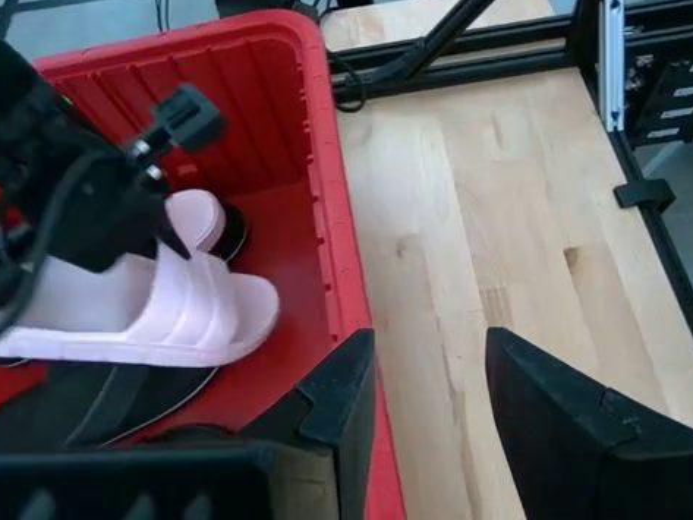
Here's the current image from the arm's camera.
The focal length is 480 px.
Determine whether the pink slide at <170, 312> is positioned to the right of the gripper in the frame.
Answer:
no
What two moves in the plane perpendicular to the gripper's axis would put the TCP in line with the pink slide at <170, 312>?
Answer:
16.3cm left and 9.2cm down
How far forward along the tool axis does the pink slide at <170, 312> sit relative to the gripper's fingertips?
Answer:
20.2cm
